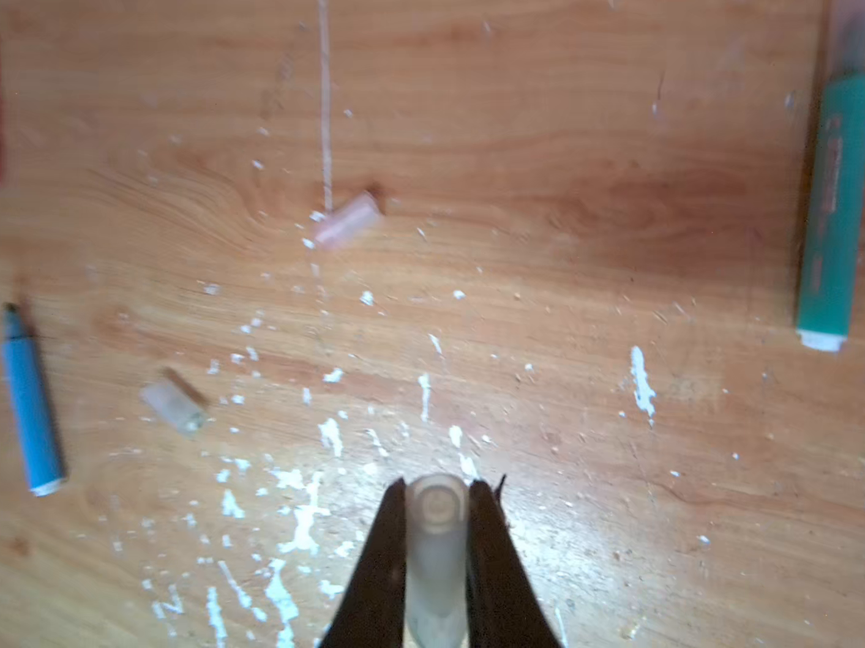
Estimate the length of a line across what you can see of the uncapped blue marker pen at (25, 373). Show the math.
True size ≈ 12.5 cm
Edges: (11, 303), (50, 493)
Size in pixels = sqrt((50 - 11)^2 + (493 - 303)^2) = 194 px
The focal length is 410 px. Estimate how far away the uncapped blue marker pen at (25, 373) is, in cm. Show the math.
Depth = focal length * true size / size in pixels = 410 * 12.5 / 194 = 26.4 cm
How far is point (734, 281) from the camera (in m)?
0.177
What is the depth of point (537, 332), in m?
0.198
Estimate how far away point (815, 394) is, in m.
0.168
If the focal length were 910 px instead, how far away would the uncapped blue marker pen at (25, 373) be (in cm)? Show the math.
Depth = focal length * true size / size in pixels = 910 * 12.5 / 194 = 58.6 cm
